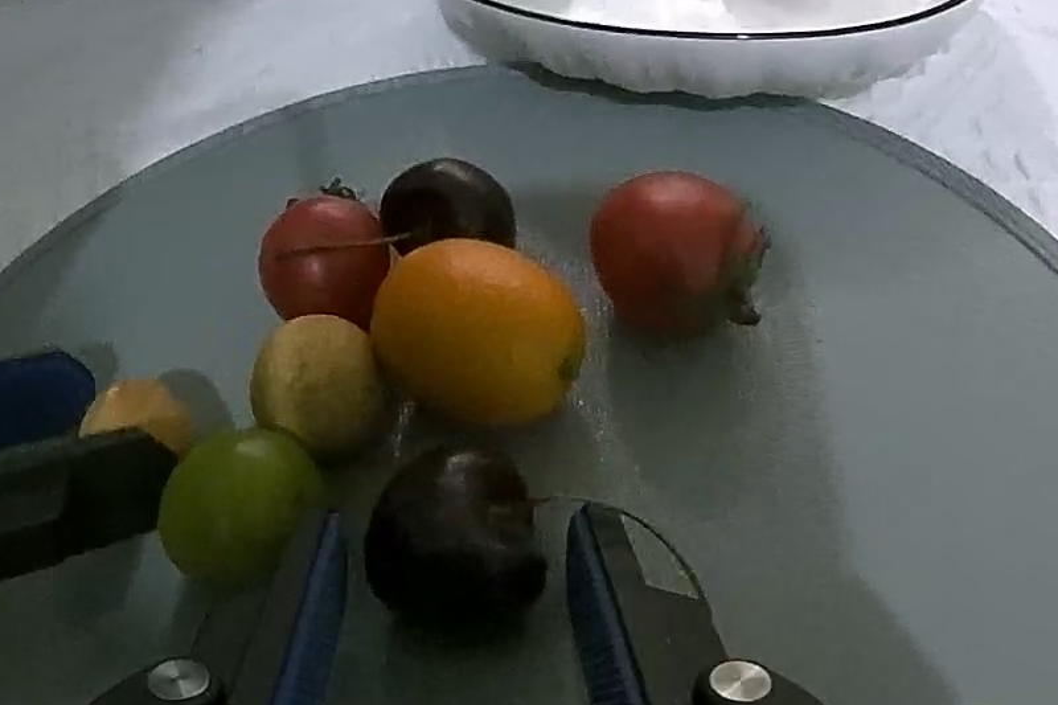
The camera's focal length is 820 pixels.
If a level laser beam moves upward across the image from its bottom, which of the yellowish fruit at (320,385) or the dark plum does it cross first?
the dark plum
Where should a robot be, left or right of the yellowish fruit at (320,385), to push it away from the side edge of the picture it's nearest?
left
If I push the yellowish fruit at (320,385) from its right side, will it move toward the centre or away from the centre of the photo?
away from the centre
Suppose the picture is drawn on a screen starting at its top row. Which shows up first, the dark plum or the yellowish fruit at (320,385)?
the yellowish fruit
